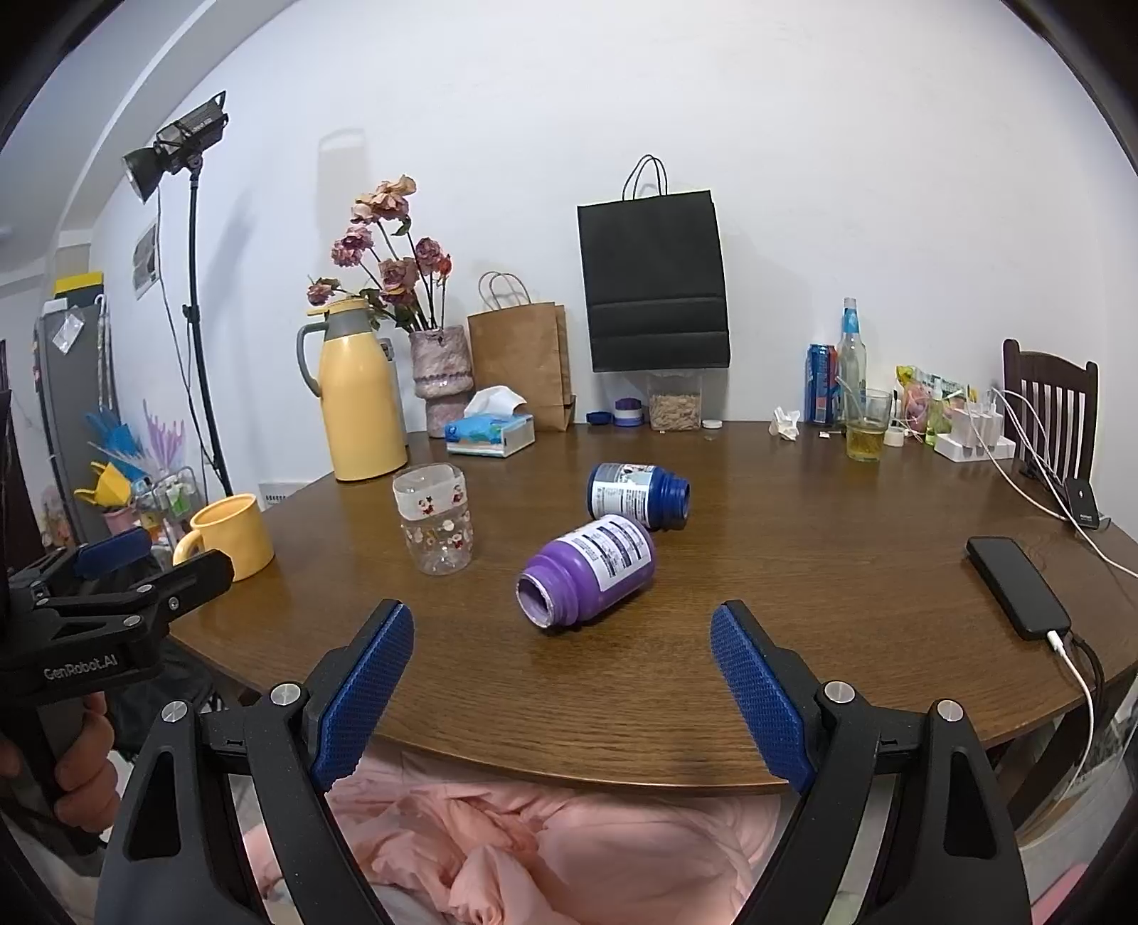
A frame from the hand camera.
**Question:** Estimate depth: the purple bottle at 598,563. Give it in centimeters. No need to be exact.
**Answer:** 29 cm

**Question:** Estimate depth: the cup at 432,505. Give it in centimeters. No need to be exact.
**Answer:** 36 cm

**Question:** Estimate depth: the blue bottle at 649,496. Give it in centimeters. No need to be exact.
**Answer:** 41 cm

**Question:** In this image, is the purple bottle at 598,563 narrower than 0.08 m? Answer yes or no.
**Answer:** yes

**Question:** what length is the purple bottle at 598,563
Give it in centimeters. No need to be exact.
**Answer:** 11 cm

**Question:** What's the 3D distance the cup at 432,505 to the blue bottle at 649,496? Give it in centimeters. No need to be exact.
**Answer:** 20 cm

